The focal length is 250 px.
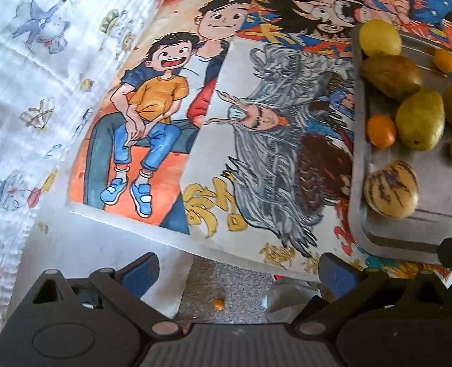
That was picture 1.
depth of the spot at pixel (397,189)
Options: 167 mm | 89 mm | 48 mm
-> 167 mm
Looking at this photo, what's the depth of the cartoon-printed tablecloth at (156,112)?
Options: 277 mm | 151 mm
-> 277 mm
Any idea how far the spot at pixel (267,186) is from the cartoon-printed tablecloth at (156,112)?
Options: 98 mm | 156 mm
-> 156 mm
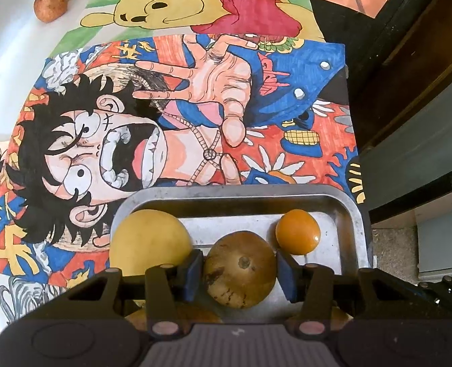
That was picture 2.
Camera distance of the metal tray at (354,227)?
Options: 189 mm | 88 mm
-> 189 mm
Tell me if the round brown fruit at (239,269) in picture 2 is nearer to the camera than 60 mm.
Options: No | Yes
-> No
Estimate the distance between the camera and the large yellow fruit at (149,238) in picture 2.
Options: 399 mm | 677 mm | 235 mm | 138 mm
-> 138 mm
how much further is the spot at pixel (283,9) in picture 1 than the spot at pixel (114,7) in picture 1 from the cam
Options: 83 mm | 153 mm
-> 83 mm
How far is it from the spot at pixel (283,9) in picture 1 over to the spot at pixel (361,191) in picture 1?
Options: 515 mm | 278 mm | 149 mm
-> 278 mm
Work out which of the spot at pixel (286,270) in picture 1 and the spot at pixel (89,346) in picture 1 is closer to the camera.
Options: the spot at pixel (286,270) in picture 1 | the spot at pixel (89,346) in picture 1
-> the spot at pixel (89,346) in picture 1
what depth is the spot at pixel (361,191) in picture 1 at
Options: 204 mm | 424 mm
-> 204 mm
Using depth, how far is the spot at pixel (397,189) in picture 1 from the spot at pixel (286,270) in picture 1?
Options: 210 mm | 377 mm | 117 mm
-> 117 mm
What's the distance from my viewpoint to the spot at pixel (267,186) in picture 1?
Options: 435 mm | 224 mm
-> 224 mm
